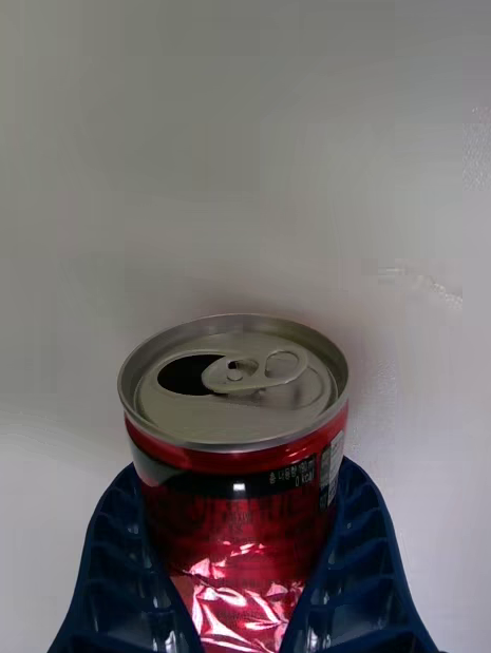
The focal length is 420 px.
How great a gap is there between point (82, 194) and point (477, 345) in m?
0.12

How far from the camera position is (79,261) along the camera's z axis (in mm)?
129

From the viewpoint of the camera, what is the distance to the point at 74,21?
0.10 metres

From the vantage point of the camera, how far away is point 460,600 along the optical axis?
0.16 m

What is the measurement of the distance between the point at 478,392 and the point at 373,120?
80 millimetres

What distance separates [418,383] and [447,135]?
0.219ft

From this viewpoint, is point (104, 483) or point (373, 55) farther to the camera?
point (104, 483)

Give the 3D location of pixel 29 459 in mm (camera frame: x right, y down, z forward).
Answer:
(-99, 61, 188)

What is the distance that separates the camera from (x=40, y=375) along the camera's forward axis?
15.8 cm

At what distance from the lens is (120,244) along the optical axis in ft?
0.40

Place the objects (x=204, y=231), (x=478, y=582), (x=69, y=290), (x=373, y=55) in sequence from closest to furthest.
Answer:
(x=373, y=55), (x=204, y=231), (x=69, y=290), (x=478, y=582)

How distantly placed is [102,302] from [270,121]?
7.6 cm

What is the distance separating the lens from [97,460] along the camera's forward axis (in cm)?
17.5

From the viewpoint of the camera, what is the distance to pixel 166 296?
12.8 centimetres

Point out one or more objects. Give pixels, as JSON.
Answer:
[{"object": "can", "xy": [238, 443]}]

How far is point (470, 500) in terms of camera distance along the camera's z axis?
138 millimetres

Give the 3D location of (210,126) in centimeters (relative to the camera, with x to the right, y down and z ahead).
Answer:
(-0.9, -4.9, 10.1)

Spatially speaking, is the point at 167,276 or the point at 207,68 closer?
the point at 207,68
